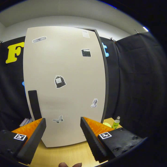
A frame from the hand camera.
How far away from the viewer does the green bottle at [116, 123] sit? 525 millimeters from the camera.
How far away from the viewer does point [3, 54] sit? 454 millimeters from the camera.
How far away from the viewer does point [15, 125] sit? 482 millimeters from the camera.
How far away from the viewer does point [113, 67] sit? 980 millimeters from the camera.
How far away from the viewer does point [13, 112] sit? 498 millimeters from the camera.
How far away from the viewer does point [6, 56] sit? 483 millimeters from the camera.
